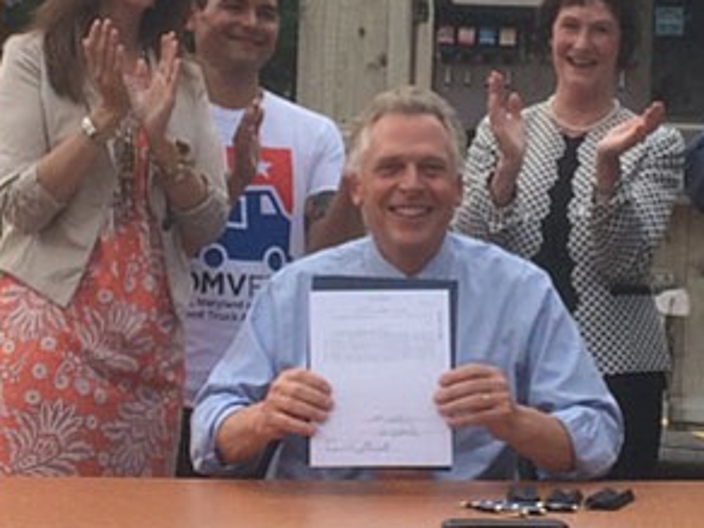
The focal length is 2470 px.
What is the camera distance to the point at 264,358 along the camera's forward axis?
4529 millimetres

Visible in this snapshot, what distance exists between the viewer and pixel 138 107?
196 inches

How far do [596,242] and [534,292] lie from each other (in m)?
0.87

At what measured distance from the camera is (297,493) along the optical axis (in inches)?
169

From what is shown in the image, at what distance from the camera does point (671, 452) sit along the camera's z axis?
11.6 m

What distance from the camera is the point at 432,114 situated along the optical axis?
4.62 m

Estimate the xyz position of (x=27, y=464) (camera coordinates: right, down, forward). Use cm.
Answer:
(-64, 39, 490)

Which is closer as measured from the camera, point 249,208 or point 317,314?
point 317,314

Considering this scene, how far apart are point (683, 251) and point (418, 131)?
15.5 ft

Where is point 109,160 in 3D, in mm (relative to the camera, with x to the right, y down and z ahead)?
(-483, -207, 4942)

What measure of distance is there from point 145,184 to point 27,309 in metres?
0.35

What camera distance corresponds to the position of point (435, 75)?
30.1ft

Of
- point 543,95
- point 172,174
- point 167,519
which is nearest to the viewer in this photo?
point 167,519

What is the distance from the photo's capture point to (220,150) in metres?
5.15

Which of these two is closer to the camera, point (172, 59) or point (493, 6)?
point (172, 59)

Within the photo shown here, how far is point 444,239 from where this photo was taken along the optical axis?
4.64 metres

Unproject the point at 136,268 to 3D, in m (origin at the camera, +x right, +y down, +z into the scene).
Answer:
(-0.43, 0.01, 4.99)

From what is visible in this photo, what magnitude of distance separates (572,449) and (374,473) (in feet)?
1.18

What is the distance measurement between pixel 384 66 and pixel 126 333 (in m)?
4.41

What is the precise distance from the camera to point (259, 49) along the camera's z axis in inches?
220

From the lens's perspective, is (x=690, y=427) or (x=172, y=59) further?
(x=690, y=427)

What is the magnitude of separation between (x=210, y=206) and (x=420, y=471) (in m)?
0.89

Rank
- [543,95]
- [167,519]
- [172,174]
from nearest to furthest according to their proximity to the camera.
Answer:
[167,519]
[172,174]
[543,95]
